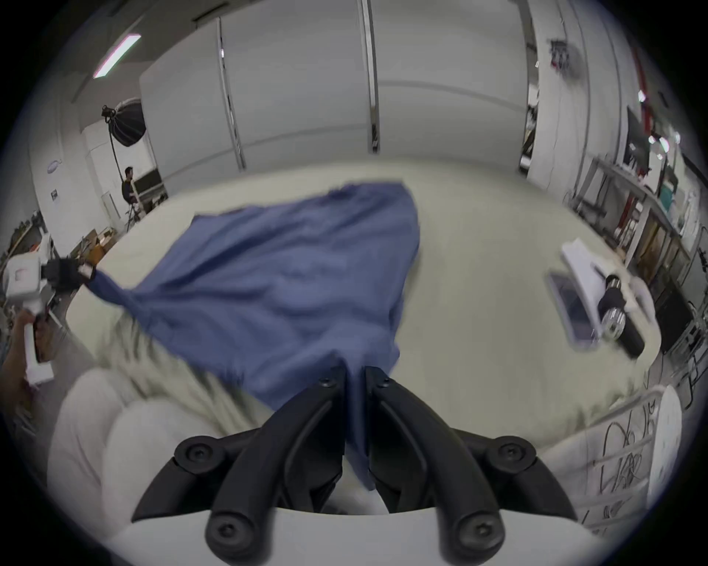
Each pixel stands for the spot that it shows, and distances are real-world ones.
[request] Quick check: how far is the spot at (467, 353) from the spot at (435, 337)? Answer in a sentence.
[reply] Measured in 3D, the distance from the spot at (467, 353) to the spot at (435, 337) is 4.3 centimeters.
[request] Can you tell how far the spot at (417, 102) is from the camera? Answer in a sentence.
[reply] Looking through the camera, the spot at (417, 102) is about 100.2 centimeters away.
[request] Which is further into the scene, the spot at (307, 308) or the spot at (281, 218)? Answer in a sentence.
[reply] Of the spot at (307, 308) and the spot at (281, 218), the more distant from the viewpoint is the spot at (281, 218).
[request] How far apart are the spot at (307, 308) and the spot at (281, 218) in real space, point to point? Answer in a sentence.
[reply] As the crow flies, the spot at (307, 308) to the spot at (281, 218) is 25.8 centimeters.
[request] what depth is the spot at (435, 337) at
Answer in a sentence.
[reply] The range from the camera to the spot at (435, 337) is 22.4 centimeters.
